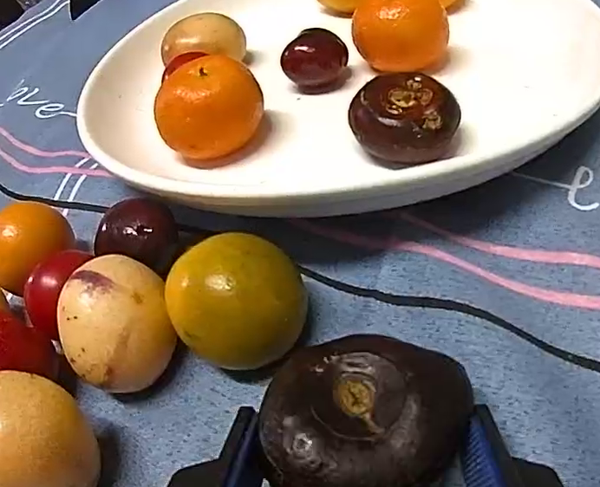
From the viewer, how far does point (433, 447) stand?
0.100m

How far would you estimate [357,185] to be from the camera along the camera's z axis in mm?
148

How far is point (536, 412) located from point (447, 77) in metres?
0.168

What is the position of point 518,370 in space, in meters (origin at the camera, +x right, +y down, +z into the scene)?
(0.058, 0.034, 0.131)

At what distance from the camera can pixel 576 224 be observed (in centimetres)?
16.2

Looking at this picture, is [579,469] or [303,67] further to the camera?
[303,67]

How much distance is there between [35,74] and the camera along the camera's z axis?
0.360 meters

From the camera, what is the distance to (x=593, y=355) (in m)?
0.128

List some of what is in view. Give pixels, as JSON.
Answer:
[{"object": "dark brown water chestnut", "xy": [365, 424]}]

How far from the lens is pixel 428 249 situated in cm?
17.0

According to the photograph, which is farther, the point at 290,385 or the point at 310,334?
the point at 310,334

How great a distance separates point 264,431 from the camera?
10.7cm

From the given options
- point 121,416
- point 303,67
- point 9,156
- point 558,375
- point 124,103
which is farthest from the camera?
point 9,156

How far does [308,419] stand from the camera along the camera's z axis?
10.3 cm

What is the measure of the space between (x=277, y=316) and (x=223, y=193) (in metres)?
0.043

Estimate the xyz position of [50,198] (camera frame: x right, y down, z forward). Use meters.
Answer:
(-0.125, -0.024, 0.246)

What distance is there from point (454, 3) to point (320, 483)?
0.932 feet

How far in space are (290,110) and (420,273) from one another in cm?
11.2
